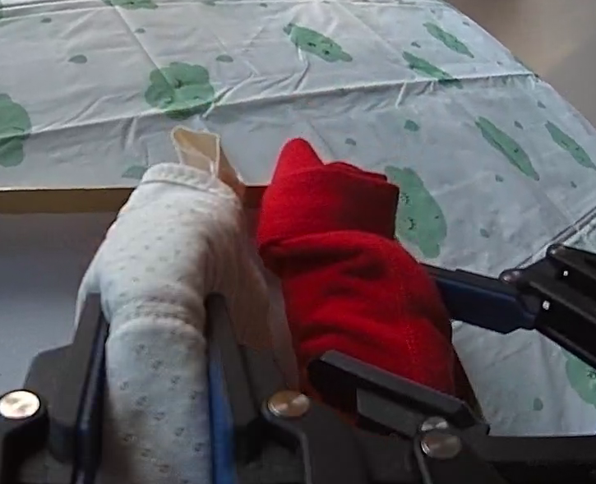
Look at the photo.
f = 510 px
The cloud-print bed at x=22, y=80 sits 258 millimetres from the camera.
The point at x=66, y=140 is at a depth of 238 millimetres.
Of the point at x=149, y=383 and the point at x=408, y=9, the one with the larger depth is the point at x=408, y=9.
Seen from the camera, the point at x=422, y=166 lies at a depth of 320 millimetres.
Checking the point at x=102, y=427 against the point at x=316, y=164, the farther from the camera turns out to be the point at x=316, y=164.
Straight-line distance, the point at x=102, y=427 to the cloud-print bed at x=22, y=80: 256 millimetres.
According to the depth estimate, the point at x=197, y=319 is 99 millimetres from the camera.
